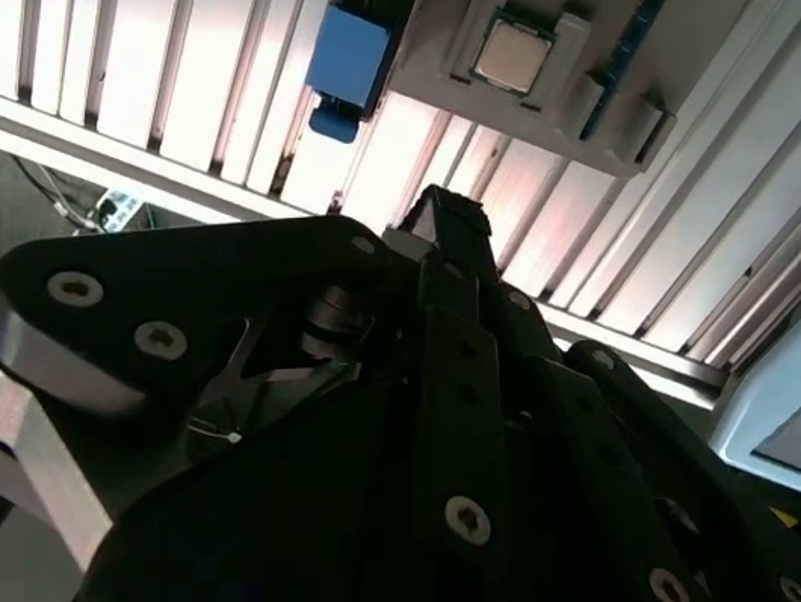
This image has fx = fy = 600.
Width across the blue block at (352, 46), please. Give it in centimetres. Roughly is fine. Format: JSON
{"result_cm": 2}
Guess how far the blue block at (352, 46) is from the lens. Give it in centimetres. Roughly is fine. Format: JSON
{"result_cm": 19}
